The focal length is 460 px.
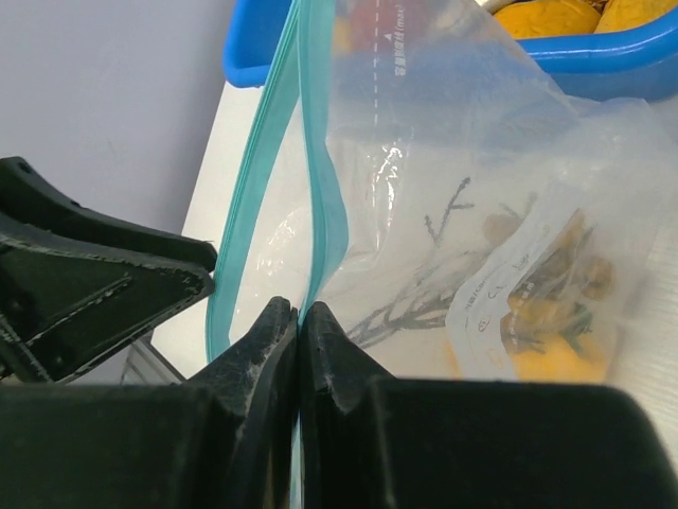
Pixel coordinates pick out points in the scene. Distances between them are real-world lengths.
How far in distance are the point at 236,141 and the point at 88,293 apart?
480 millimetres

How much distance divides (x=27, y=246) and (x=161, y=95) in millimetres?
554

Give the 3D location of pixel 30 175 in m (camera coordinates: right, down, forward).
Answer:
(-0.160, -0.041, 0.223)

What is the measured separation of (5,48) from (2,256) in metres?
0.494

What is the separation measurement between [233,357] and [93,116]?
640 mm

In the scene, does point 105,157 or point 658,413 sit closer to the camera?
point 658,413

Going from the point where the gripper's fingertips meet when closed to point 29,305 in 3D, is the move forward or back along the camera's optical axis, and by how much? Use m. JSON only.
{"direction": "forward", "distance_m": 0.038}

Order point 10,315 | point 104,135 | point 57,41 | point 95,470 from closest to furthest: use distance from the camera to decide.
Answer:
1. point 95,470
2. point 10,315
3. point 57,41
4. point 104,135

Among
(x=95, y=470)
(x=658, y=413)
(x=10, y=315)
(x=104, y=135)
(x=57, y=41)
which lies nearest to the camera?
(x=95, y=470)

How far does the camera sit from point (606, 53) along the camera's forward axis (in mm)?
216

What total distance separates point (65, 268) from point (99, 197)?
1.693ft

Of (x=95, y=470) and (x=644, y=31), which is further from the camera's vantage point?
(x=644, y=31)

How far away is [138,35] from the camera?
61.7 cm

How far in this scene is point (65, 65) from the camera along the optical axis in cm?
56.5

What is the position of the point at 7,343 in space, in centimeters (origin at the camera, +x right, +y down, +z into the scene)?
(-13.9, 3.7, 18.0)

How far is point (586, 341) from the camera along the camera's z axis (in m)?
0.295

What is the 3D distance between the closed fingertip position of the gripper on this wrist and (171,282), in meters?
0.083

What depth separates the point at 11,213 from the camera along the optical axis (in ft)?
0.692

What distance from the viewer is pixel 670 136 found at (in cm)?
30.2

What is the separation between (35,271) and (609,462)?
0.213 meters

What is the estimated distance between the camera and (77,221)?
220 millimetres

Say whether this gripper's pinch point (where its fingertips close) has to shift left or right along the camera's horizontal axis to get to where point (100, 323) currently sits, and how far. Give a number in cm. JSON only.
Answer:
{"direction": "left", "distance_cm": 9.4}

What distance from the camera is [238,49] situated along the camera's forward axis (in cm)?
45.0

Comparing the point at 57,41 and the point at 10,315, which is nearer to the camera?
the point at 10,315

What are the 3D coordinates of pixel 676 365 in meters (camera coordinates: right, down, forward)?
(0.197, 0.065, 0.281)

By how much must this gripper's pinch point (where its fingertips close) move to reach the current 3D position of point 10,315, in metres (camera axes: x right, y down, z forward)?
(-0.125, 0.008, 0.033)

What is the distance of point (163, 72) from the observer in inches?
25.80
